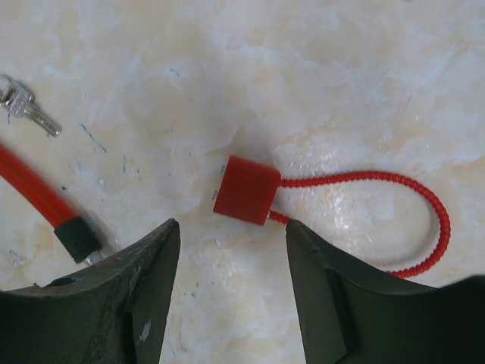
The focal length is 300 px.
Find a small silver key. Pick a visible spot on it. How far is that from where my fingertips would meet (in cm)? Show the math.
Where the fingertips would meet: at (234, 224), depth: about 14.9 cm
Small silver key: at (16, 98), depth: about 18.3 cm
Forward = object depth - fingertip depth = 18.3 - 14.9 = 3.4 cm
Right of the fingertips: about -13.8 cm
Down from the fingertips: about -7.4 cm
Straight-line distance = sqrt(forward^2 + right^2 + down^2) = sqrt(3.4^2 + (-13.8)^2 + (-7.4)^2) = 16.0 cm
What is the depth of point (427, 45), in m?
0.168
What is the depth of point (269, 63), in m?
0.174
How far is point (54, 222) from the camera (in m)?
0.183
